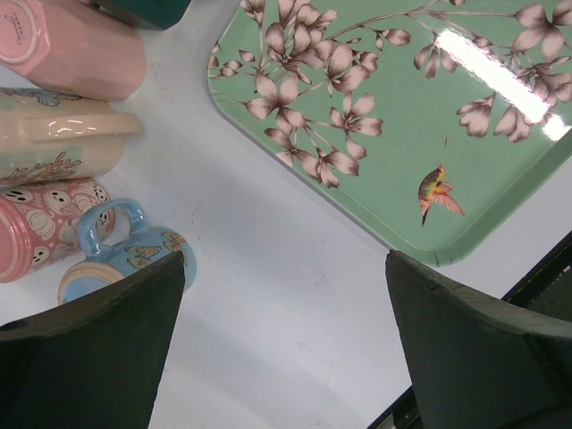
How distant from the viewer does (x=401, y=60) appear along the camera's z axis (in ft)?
1.009

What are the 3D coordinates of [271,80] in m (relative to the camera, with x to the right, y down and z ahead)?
(-0.017, -0.130, 0.332)

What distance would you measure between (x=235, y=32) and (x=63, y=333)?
1.055 ft

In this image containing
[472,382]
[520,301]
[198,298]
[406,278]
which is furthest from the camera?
[198,298]

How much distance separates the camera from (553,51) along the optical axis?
11.24 inches

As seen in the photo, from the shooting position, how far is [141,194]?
1.280 ft

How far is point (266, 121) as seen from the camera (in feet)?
1.123

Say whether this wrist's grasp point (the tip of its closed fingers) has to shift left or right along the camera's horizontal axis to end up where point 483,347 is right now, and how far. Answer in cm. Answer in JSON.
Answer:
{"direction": "right", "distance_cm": 4.4}

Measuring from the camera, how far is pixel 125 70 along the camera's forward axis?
1.078ft

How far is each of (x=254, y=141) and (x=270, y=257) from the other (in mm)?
124

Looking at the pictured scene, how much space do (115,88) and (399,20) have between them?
10.67 inches

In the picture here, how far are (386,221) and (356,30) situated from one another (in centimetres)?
17.7

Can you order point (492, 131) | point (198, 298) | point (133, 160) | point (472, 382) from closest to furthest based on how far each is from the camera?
point (472, 382)
point (492, 131)
point (133, 160)
point (198, 298)

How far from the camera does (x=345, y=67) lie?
1.042ft

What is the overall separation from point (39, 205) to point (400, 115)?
340 millimetres

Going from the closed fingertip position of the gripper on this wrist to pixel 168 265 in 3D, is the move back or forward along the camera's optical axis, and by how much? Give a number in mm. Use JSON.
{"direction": "back", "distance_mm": 20}

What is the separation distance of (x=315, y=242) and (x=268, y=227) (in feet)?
0.172

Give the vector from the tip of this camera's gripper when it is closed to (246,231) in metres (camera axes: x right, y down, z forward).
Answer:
(-0.044, -0.003, 0.228)

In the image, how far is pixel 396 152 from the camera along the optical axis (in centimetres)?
32.7

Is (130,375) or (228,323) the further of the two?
(228,323)

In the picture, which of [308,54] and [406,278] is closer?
[406,278]

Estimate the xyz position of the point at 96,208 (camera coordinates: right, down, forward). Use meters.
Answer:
(-0.176, -0.008, 0.316)

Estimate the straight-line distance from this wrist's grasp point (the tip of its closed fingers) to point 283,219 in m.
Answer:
0.218

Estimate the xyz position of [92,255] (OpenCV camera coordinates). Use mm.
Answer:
(-174, 34, 307)

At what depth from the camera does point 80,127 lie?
0.293 metres

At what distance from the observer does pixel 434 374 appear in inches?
3.94

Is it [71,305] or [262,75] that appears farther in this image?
[262,75]
